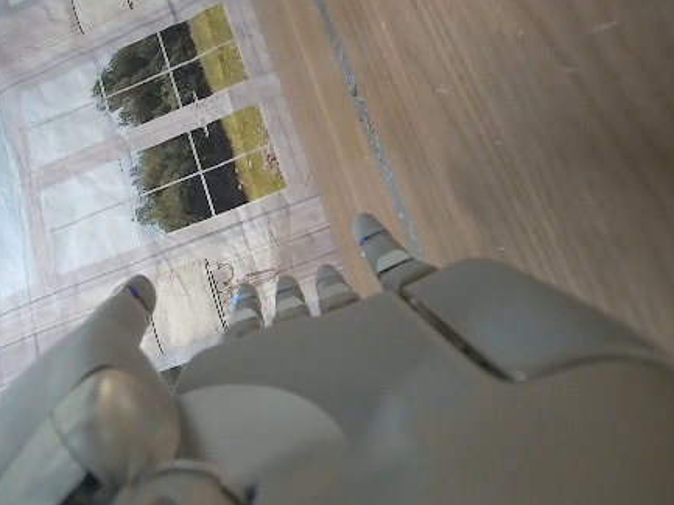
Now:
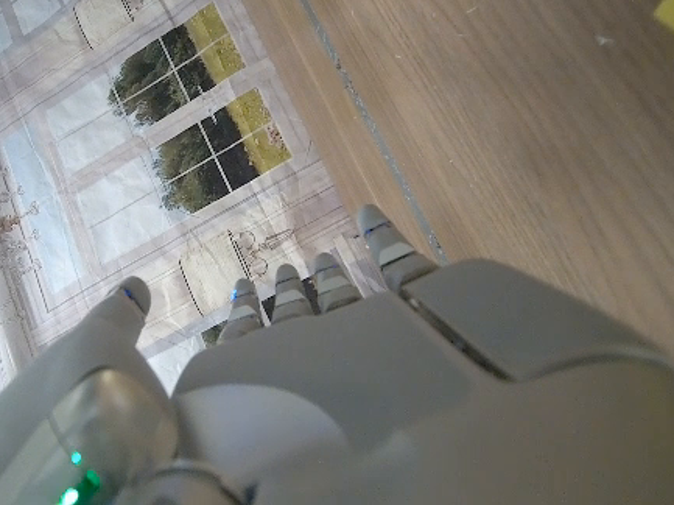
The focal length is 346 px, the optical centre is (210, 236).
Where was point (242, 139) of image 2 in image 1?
[233, 158]
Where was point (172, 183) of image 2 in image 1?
[149, 195]
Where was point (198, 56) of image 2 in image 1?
[197, 59]
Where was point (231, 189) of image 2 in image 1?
[214, 212]
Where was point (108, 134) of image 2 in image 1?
[86, 130]
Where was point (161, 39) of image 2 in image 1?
[159, 34]
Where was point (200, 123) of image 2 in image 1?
[189, 133]
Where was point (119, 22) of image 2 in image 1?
[116, 9]
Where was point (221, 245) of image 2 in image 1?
[195, 274]
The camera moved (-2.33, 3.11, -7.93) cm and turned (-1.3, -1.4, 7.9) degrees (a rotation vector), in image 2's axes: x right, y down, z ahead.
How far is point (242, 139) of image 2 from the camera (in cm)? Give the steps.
In image 1: (233, 158)
Lens distortion: small, but non-square pixels can throw off triangulation
Estimated depth ≈ 65.3 cm
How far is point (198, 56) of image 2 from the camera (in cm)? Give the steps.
In image 1: (197, 59)
Lens distortion: small, but non-square pixels can throw off triangulation
Estimated depth ≈ 68.9 cm
